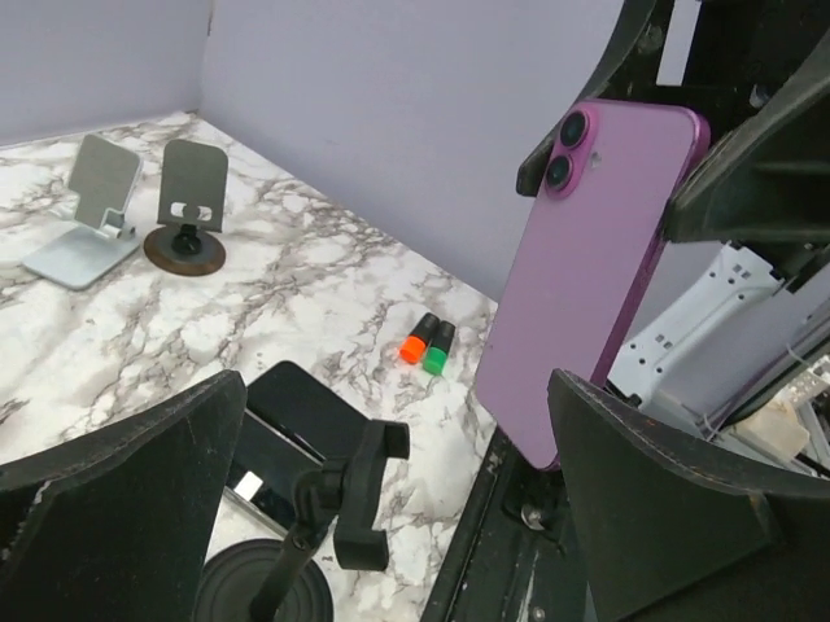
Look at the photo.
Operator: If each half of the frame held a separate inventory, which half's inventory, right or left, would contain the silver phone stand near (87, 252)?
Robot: left
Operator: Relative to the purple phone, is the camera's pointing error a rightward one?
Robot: no
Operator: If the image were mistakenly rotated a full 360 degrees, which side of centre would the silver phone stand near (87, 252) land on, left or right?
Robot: left
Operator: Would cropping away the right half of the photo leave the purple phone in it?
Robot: no
